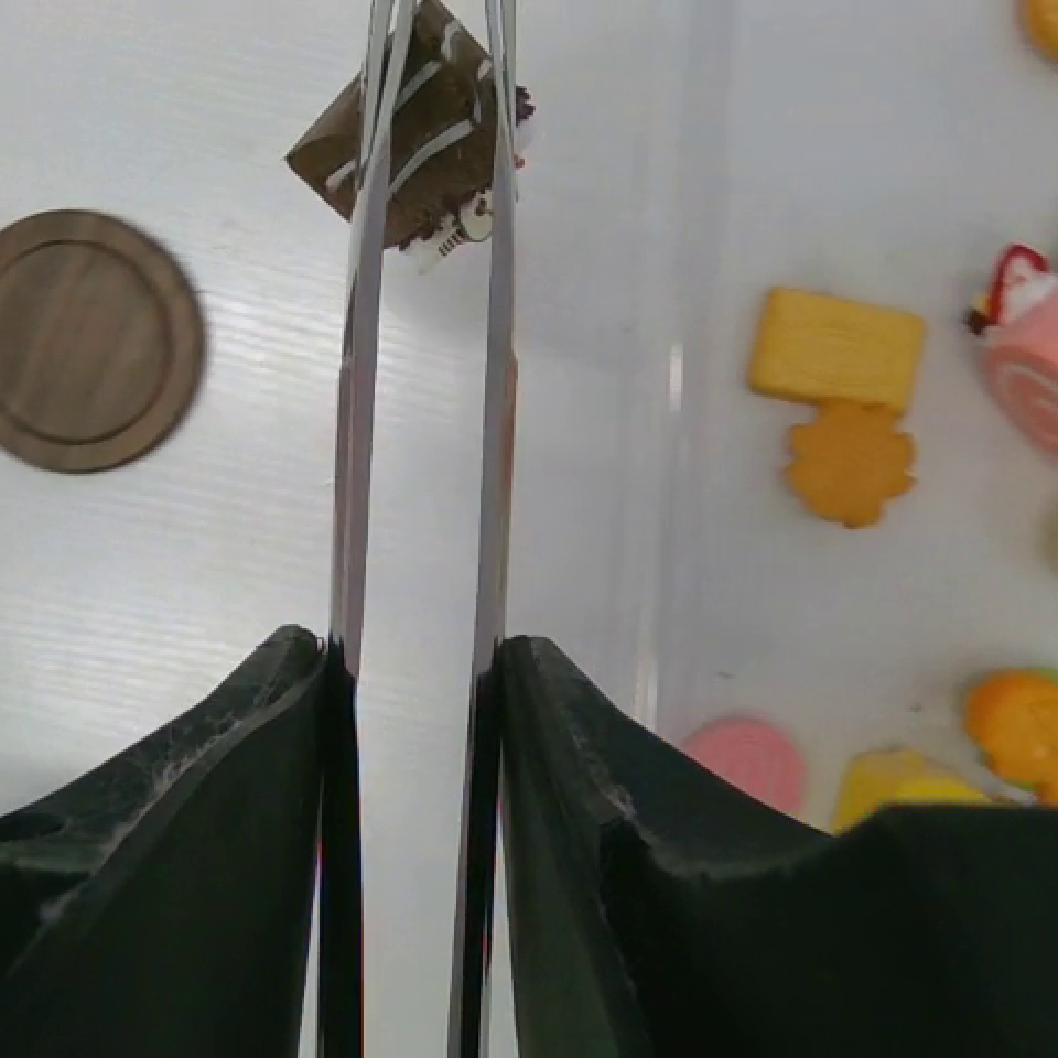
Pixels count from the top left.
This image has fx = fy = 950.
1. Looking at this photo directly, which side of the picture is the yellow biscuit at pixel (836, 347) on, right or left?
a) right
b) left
a
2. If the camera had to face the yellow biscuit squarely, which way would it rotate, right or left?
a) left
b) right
b
